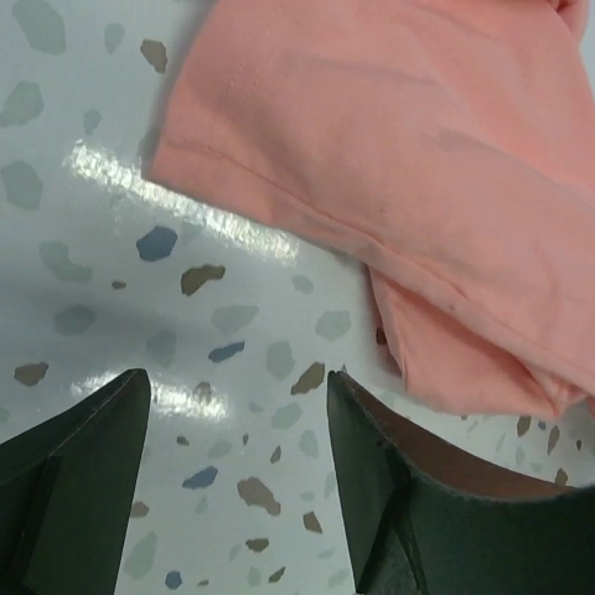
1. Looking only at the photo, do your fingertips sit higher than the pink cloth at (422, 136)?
No.
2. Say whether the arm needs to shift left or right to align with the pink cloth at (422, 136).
I'd say right.
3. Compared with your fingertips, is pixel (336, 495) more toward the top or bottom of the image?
Pixel (336, 495) is closer to the bottom edge than the fingertips.
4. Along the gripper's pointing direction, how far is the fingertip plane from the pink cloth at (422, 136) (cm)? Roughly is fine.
The pink cloth at (422, 136): 10 cm.
